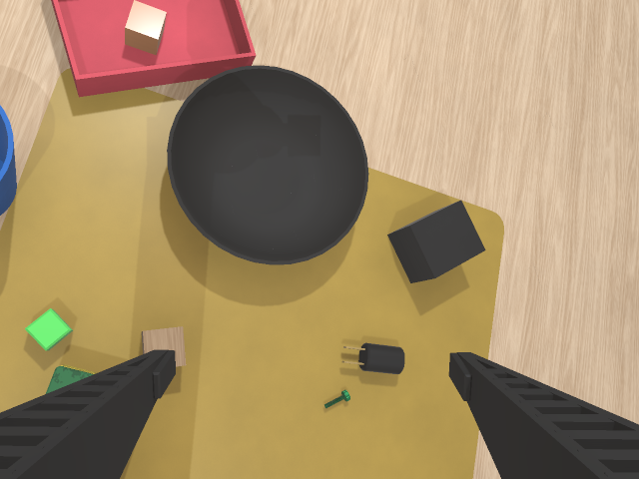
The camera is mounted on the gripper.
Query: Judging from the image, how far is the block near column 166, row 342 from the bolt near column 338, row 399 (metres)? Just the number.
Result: 0.158
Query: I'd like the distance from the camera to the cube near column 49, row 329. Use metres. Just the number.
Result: 0.391
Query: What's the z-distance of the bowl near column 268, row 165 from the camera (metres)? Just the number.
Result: 0.490
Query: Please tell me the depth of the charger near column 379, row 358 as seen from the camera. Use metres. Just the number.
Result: 0.473
